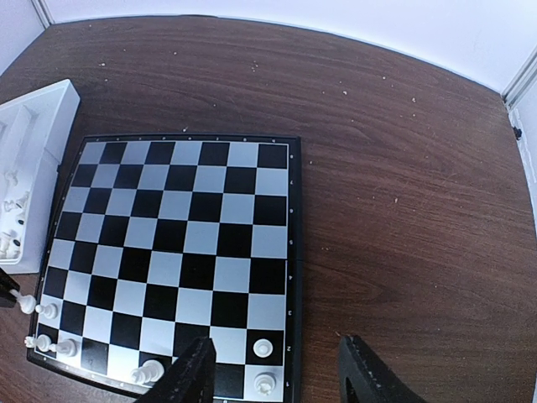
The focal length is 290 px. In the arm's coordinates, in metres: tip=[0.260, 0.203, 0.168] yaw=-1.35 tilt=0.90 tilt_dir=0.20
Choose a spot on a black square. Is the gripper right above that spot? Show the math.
Black square: pixel (230, 306)
Going straight down, the gripper lands at: (273, 344)
Error right in the image ≈ -0.038 m
Error up in the image ≈ 0.033 m
Image right, in the arm's axes = (cos(yaw), sin(yaw)) = (cos(-1.35), sin(-1.35)) = (0.219, -0.976)
Image up, in the arm's axes = (-sin(yaw), cos(yaw)) = (0.976, 0.219)
Move = error right × image right + error up × image up = -0.038 × (0.219, -0.976) + 0.033 × (0.976, 0.219) = (0.024, 0.044) m
Target = tip + move = (0.260, 0.203) + (0.024, 0.044) = (0.284, 0.247) m
Distance to move = √(0.024² + 0.044²) = 0.050 m
Lined up (within 0.02 m)? 0.050 ≥ 0.02, so no
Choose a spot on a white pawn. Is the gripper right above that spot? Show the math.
White pawn: pixel (149, 373)
Going straight down, the gripper lands at: (273, 344)
Error right in the image ≈ -0.098 m
Error up in the image ≈ -0.029 m
Image right, in the arm's axes = (cos(yaw), sin(yaw)) = (cos(-1.35), sin(-1.35)) = (0.219, -0.976)
Image up, in the arm's axes = (-sin(yaw), cos(yaw)) = (0.976, 0.219)
Move = error right × image right + error up × image up = -0.098 × (0.219, -0.976) + (-0.029) × (0.976, 0.219) = (-0.050, 0.089) m
Target = tip + move = (0.260, 0.203) + (-0.050, 0.089) = (0.210, 0.292) m
Distance to move = √((-0.050)² + 0.089²) = 0.102 m
Lined up (within 0.02 m)? 0.102 ≥ 0.02, so no
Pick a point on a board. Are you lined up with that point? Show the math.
Board: pixel (174, 248)
Going straight down, the gripper lands at: (273, 344)
Error right in the image ≈ -0.093 m
Error up in the image ≈ 0.084 m
Image right, in the arm's axes = (cos(yaw), sin(yaw)) = (cos(-1.35), sin(-1.35)) = (0.219, -0.976)
Image up, in the arm's axes = (-sin(yaw), cos(yaw)) = (0.976, 0.219)
Move = error right × image right + error up × image up = -0.093 × (0.219, -0.976) + 0.084 × (0.976, 0.219) = (0.062, 0.109) m
Target = tip + move = (0.260, 0.203) + (0.062, 0.109) = (0.322, 0.312) m
Distance to move = √(0.062² + 0.109²) = 0.125 m
Lined up (within 0.02 m)? 0.125 ≥ 0.02, so no
